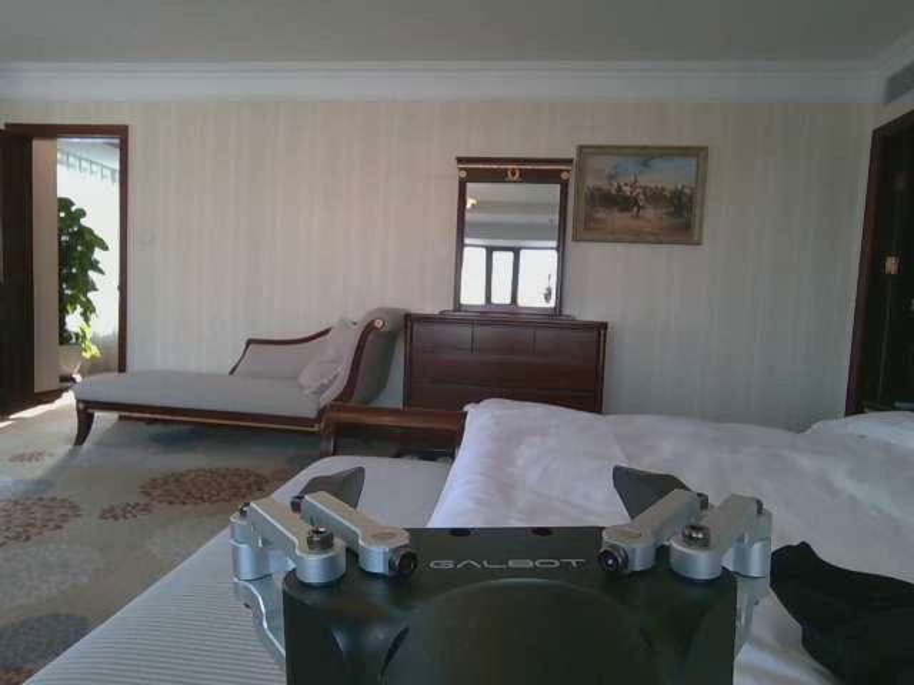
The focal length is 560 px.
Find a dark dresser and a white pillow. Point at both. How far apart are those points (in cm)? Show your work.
Dark dresser: pixel (464, 357), depth ≈ 323.2 cm
White pillow: pixel (890, 427), depth ≈ 151.4 cm
Offset in the image plane ≈ 114.9 cm
Depth offset = 323.2 - 151.4 = 171.8 cm
Distance = √(offset in the image plane² + depth offset²) = √(114.9² + 171.8²) = 206.7 cm
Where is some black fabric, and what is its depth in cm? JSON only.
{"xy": [854, 614], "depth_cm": 44.1}
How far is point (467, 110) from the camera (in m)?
3.61
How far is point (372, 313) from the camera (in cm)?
306.4
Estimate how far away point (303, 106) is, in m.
3.72
